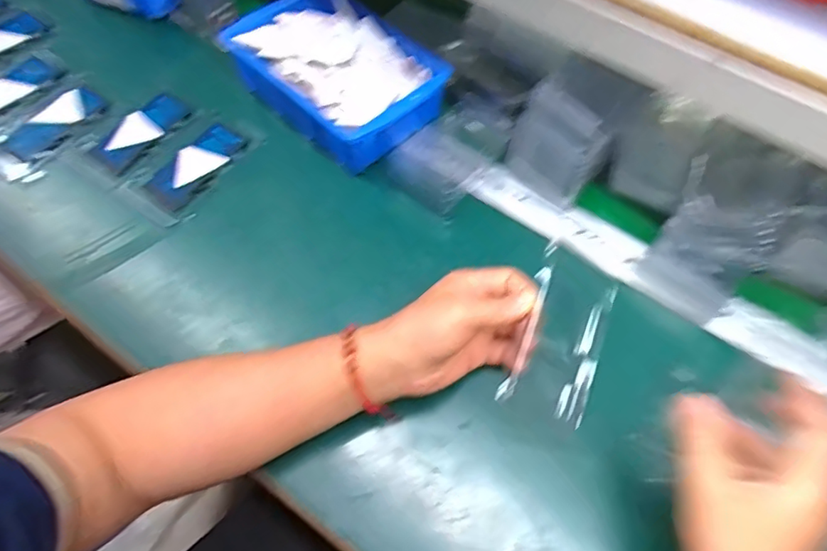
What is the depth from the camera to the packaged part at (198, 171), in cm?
54.3
